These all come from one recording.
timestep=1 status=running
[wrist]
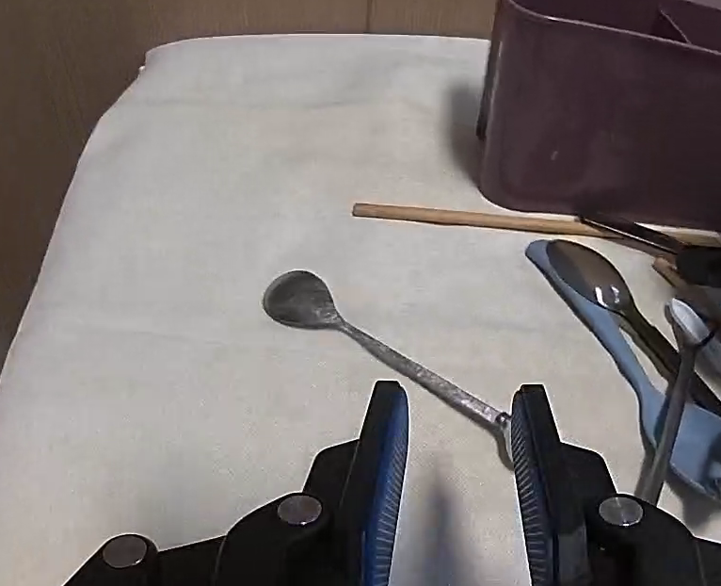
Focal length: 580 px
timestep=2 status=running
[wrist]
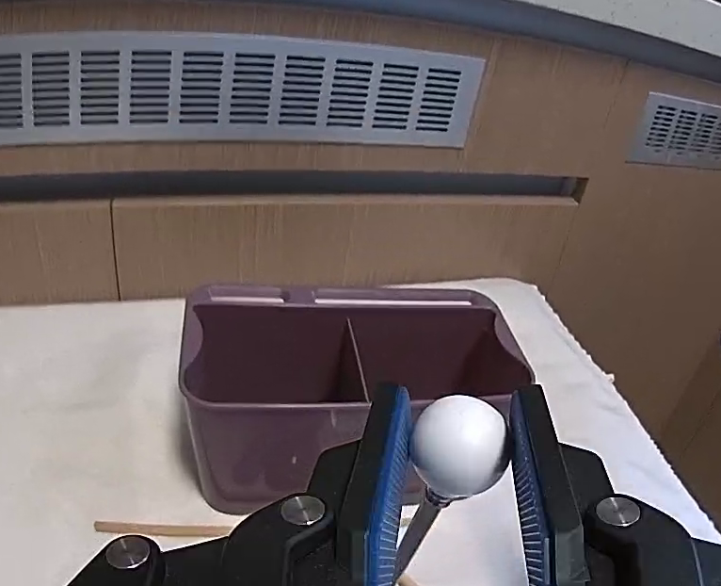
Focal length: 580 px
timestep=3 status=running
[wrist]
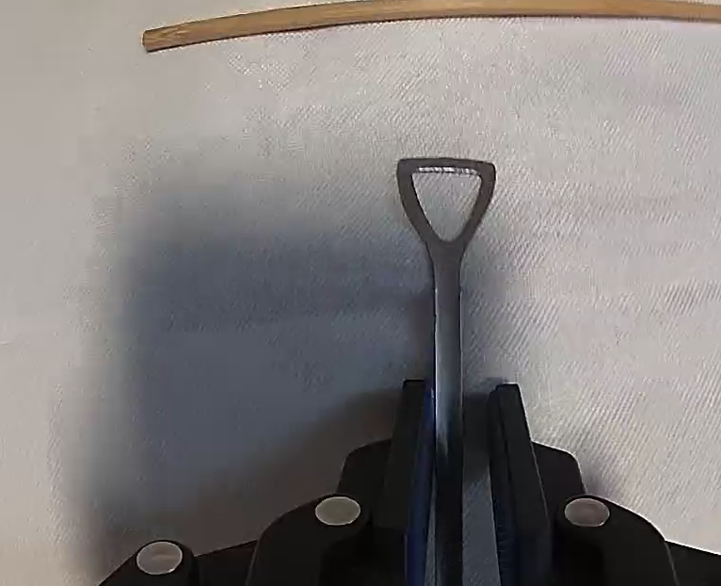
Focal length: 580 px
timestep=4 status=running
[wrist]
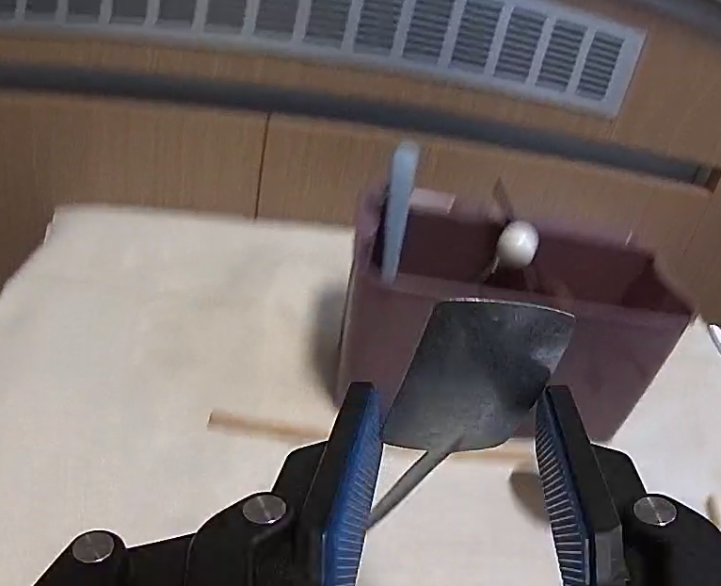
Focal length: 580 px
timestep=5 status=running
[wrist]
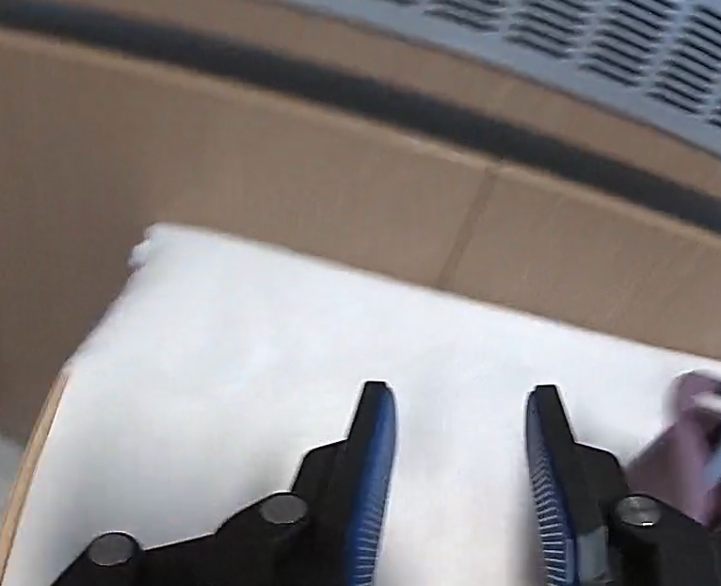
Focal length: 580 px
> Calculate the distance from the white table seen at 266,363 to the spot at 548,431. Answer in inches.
7.4
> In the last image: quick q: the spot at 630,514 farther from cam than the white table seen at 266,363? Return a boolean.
false
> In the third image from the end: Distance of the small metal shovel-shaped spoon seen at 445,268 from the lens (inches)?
5.1
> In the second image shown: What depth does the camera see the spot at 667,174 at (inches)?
22.3
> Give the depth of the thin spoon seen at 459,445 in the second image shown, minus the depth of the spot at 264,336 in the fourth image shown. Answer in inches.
-9.8
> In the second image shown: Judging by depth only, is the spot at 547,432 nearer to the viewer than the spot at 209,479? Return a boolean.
true
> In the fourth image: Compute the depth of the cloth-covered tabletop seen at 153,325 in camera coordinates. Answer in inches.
13.9
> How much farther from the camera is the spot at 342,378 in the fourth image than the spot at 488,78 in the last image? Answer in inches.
2.6
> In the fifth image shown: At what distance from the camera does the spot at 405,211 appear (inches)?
12.1
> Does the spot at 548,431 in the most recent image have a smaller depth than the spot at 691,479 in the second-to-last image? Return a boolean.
true
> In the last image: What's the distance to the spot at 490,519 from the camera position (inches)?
9.5
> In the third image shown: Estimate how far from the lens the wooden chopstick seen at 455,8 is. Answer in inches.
5.5
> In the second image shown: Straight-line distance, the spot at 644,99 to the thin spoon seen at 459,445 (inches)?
20.0
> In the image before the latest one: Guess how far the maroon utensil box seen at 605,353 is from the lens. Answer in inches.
11.1
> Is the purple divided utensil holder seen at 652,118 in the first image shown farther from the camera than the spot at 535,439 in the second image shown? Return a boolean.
true
